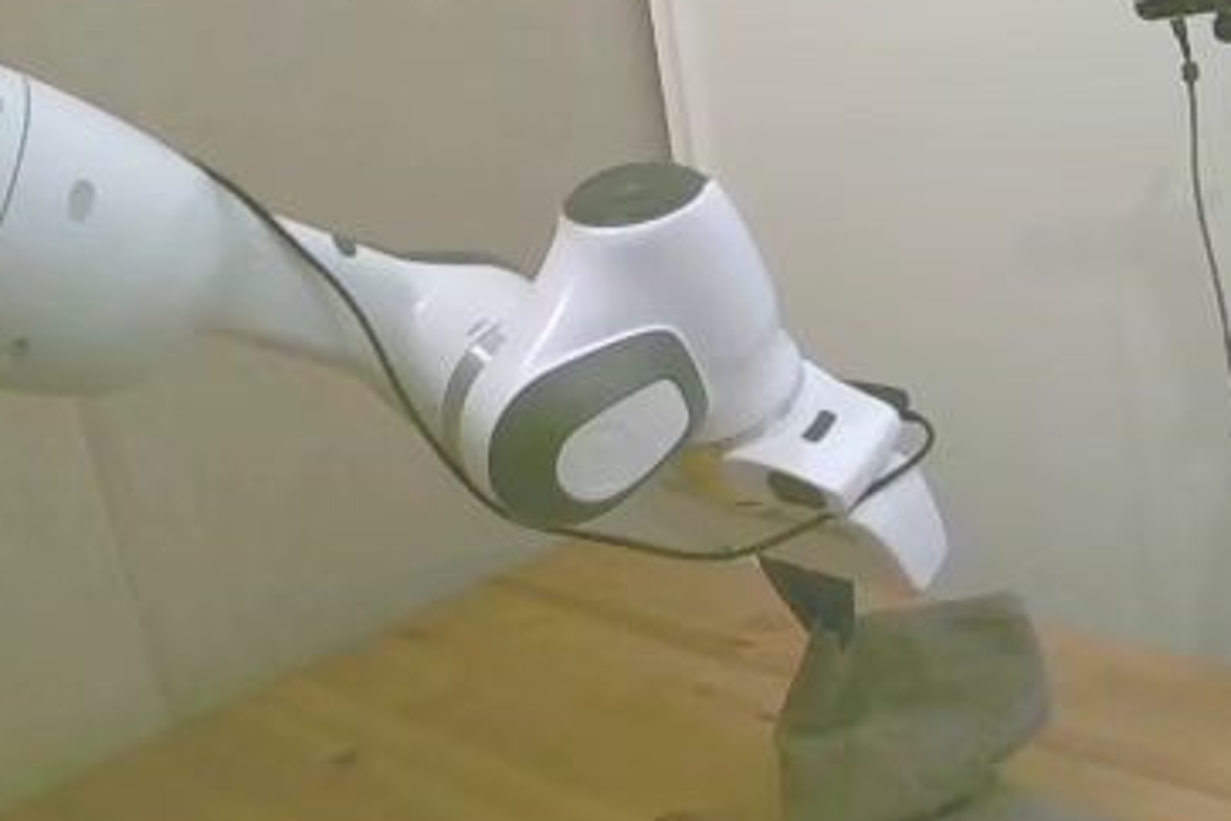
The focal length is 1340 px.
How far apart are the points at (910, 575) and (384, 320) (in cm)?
29.6
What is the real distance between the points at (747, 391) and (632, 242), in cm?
10.5
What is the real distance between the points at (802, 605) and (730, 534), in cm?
7.0
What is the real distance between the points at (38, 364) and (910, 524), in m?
0.41
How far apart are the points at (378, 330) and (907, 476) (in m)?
0.28
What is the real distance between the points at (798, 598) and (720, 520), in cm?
7.5
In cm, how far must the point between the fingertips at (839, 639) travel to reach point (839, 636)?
2.2
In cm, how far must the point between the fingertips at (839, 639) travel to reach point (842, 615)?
3.2
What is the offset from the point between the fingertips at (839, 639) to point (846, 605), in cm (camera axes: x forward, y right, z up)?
-2.6, 0.3, 2.6
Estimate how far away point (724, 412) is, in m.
0.66
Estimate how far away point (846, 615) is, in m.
0.82
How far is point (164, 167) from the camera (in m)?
0.47
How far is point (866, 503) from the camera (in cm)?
67.8
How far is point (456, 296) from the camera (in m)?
0.66
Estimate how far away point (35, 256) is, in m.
0.43
